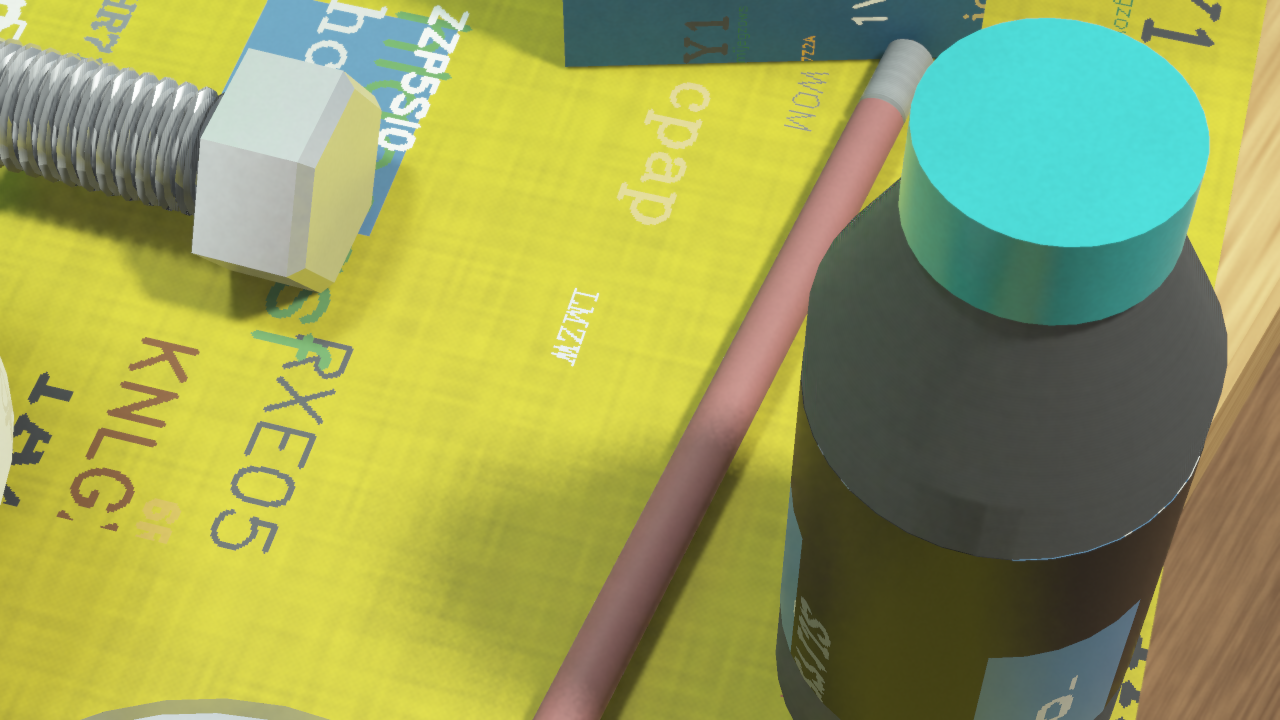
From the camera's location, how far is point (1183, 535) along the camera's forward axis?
3.541ft

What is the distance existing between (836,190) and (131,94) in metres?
0.11

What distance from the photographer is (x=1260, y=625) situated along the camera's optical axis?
1054mm

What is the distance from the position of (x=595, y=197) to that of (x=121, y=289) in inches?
2.91

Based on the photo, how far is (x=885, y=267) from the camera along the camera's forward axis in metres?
0.26

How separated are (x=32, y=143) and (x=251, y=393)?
1.97 inches

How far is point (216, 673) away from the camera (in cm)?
34.0

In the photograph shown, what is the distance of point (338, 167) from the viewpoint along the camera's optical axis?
1.193 feet

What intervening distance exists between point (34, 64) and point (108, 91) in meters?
0.01

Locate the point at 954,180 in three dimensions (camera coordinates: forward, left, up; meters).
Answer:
(0.246, -0.031, 0.018)

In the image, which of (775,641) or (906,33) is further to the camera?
(906,33)

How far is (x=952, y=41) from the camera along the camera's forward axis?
40.0 centimetres

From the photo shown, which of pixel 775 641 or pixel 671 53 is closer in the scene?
pixel 775 641

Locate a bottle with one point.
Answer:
(1003, 391)

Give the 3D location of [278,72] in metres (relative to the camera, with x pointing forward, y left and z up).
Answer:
(0.361, 0.053, 0.042)

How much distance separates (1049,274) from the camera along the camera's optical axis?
0.24 metres

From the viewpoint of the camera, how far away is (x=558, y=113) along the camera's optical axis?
39.8 centimetres

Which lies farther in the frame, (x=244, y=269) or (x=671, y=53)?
(x=671, y=53)
